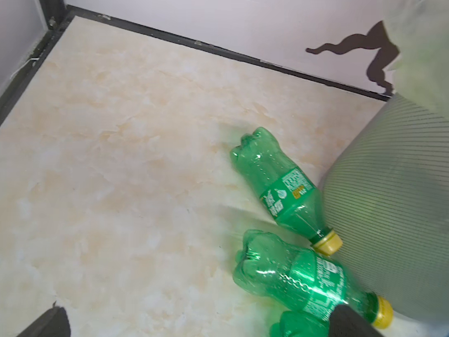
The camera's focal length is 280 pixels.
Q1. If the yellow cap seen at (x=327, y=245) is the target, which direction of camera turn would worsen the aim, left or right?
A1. Left

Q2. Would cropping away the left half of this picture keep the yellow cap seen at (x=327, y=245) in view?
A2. Yes

